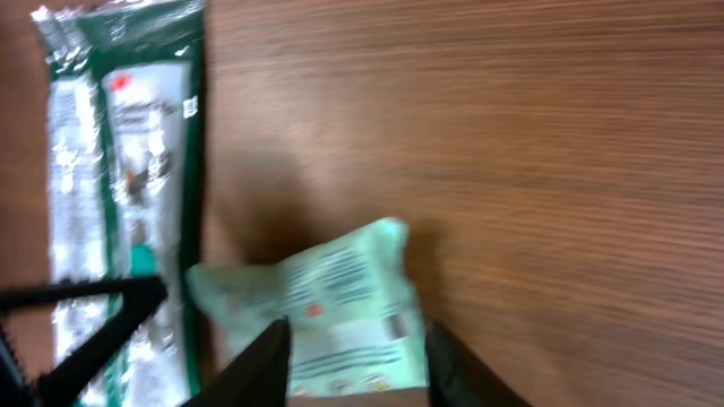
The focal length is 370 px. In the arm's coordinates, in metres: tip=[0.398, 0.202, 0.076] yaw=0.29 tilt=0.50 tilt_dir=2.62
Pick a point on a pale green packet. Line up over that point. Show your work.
Pale green packet: pixel (337, 287)
Where the gripper would land: (423, 262)
Gap right in the image ≈ -0.031 m
Gap up in the image ≈ -0.007 m
Image right, in the arm's axes = (cos(yaw), sin(yaw)) = (cos(0.29), sin(0.29)) = (0.958, 0.286)
Image up, in the arm's axes = (-sin(yaw), cos(yaw)) = (-0.286, 0.958)
Move = gap right × image right + gap up × image up = -0.031 × (0.958, 0.286) + (-0.007) × (-0.286, 0.958) = (-0.028, -0.016) m
Goal = tip + move = (0.398, 0.202) + (-0.028, -0.016) = (0.370, 0.186) m
Distance to move = √((-0.028)² + (-0.016)²) = 0.032 m
Already lined up (within 0.02 m)? 0.032 ≥ 0.02, so no
